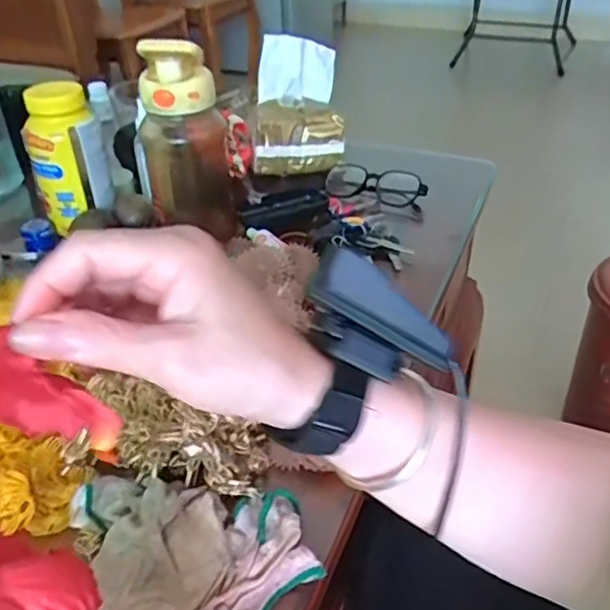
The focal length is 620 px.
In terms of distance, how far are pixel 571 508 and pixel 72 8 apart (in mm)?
1760

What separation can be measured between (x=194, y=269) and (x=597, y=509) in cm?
23.0

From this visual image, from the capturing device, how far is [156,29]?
2.419 meters

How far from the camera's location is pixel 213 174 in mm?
669

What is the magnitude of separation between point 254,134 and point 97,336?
61.5cm

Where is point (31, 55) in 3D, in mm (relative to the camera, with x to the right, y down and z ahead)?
(-800, -729, 1804)

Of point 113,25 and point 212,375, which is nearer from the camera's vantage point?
point 212,375

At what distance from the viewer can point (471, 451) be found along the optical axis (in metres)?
0.306

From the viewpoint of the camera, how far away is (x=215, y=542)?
0.378 meters

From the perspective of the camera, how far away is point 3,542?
0.241 m

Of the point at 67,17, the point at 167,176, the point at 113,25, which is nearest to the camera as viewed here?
the point at 167,176

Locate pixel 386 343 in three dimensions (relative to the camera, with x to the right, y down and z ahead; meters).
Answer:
(0.035, 0.016, 0.265)

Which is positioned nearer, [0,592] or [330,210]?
[0,592]

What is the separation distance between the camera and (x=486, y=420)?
30.4cm

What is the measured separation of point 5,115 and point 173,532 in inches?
25.67

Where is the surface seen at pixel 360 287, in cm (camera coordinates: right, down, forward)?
(2.4, -0.8, 26.4)

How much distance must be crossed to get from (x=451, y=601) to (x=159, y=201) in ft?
1.525

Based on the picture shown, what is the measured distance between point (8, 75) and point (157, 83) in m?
1.469

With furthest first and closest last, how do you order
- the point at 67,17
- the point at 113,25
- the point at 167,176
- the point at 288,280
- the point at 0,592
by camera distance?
the point at 113,25 → the point at 67,17 → the point at 167,176 → the point at 288,280 → the point at 0,592

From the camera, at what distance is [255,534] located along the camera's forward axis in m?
0.392

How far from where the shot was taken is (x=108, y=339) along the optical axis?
0.784 feet

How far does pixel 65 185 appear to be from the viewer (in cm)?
67.8

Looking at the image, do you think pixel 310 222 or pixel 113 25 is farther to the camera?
pixel 113 25
